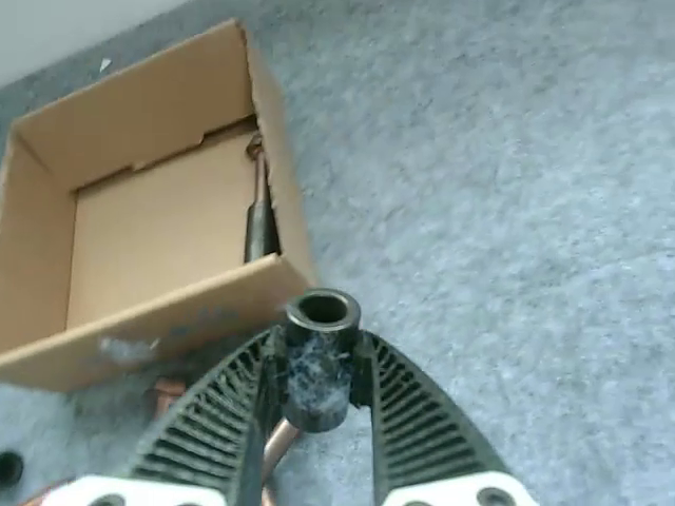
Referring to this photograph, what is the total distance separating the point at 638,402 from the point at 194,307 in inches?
6.93

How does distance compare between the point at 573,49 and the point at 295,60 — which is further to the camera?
the point at 295,60

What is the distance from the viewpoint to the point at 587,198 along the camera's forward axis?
0.697ft

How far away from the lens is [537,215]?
21.6cm

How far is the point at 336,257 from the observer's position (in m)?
0.238

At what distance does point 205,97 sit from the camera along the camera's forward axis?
0.911 feet

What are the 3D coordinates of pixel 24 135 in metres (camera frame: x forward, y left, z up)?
(0.283, 0.193, 0.070)

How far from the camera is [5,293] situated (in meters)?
0.241

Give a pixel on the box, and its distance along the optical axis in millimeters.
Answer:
(158, 210), 288 millimeters

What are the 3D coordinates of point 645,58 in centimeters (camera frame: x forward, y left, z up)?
(23.3, -14.5, 9.6)

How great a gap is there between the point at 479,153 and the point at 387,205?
5.2 centimetres

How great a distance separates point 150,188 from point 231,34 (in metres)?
0.107

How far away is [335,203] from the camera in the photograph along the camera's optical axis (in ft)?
0.828

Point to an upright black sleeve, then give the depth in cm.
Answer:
[319, 353], 10.8 cm

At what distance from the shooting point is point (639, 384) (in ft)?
0.580

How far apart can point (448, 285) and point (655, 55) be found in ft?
0.505

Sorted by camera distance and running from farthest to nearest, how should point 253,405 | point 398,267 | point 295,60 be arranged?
point 295,60 > point 398,267 > point 253,405

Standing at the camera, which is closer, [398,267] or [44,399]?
[398,267]

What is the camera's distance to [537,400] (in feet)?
0.606
